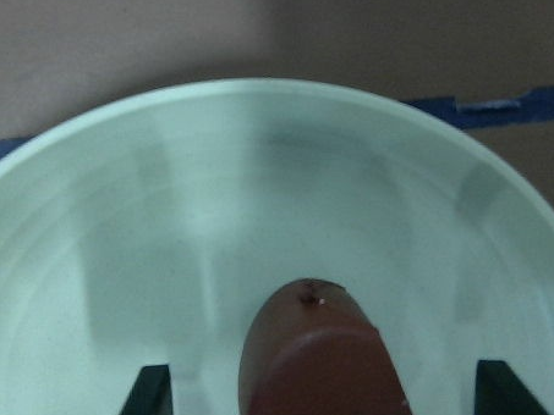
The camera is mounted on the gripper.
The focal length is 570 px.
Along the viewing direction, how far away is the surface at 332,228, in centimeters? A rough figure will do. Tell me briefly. The depth at the surface at 332,228 is 16 cm.
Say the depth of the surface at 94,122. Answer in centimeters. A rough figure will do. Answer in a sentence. Measured from the camera, the surface at 94,122 is 12 cm away.
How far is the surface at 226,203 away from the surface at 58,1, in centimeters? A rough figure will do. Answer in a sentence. A straight line from the surface at 226,203 to the surface at 58,1 would be 7 cm long.
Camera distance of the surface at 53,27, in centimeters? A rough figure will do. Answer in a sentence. The surface at 53,27 has a depth from the camera of 15 cm.
